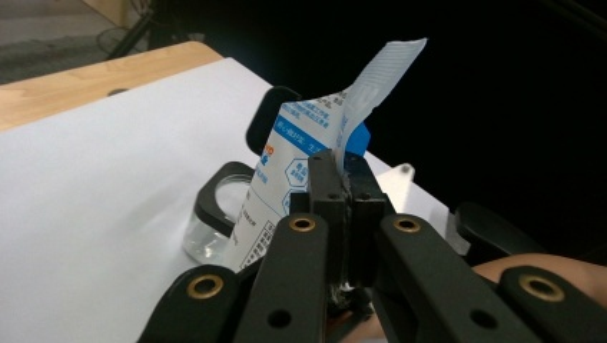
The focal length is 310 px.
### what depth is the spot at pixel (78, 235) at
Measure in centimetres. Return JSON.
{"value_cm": 27.7}

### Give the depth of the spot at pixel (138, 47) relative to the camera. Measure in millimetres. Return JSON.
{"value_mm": 1533}

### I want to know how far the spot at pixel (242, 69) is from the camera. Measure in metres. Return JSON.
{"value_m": 0.600}

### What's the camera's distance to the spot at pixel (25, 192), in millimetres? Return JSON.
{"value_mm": 283}

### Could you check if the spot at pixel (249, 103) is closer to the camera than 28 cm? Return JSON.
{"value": false}

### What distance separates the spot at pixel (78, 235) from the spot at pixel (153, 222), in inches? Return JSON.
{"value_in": 2.5}

